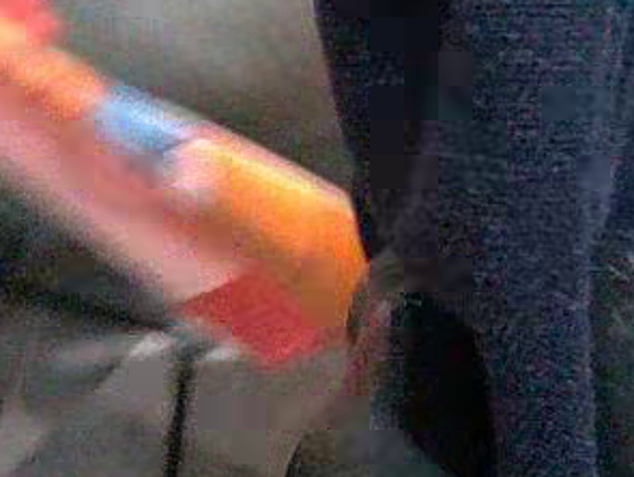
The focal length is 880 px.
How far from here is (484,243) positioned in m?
0.061

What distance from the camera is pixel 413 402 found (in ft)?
0.203

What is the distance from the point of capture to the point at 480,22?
6.1cm

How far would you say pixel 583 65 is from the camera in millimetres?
59

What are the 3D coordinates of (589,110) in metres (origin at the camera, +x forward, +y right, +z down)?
(0.058, 0.019, -0.009)

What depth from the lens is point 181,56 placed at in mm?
654

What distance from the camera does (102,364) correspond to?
101.8 centimetres

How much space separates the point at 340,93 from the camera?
0.086 meters

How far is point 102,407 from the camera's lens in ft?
3.270

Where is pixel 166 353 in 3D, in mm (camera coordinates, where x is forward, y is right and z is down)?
(980, -160, 125)

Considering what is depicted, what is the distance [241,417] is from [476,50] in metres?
0.893

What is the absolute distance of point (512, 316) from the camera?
60 millimetres

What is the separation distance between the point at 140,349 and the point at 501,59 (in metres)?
0.969

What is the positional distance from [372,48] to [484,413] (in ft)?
0.113

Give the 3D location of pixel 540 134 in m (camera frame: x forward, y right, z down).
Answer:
(0.059, 0.016, -0.007)

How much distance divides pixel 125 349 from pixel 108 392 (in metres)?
0.049
